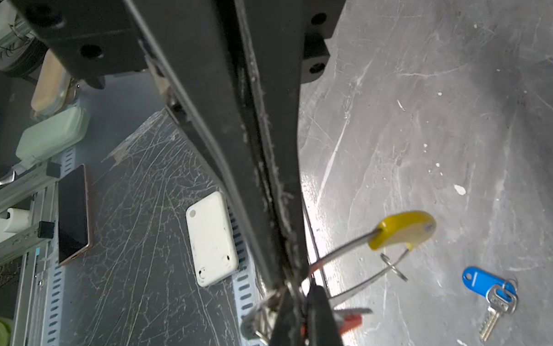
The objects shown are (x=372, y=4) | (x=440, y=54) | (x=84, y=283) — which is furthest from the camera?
(x=84, y=283)

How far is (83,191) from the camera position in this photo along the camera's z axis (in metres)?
0.645

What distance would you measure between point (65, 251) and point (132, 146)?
207mm

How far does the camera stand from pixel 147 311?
51.5cm

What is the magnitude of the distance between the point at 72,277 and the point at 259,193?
65.5 cm

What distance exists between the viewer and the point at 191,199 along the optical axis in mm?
526

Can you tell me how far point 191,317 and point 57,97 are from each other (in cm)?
58.7

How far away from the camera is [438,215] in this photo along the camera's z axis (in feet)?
1.173

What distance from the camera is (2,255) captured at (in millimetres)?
692

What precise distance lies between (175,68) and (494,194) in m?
0.379

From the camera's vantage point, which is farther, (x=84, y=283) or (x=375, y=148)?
(x=84, y=283)

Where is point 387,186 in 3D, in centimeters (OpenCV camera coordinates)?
(14.4, 1.4, 39.1)

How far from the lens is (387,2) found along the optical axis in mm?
447

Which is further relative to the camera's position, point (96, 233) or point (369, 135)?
point (96, 233)

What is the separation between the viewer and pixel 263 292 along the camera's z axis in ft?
1.416

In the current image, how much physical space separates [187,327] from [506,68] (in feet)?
1.748

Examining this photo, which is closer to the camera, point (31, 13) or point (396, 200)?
point (31, 13)

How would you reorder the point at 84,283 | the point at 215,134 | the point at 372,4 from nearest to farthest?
the point at 215,134 → the point at 372,4 → the point at 84,283

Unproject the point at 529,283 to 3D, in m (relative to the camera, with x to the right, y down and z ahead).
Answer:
(0.255, 0.103, 0.308)

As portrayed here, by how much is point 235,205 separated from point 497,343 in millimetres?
358

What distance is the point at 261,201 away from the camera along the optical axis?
0.264 feet

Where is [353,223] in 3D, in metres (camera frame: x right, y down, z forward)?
(0.101, 0.058, 0.402)

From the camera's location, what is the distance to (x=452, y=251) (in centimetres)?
34.4
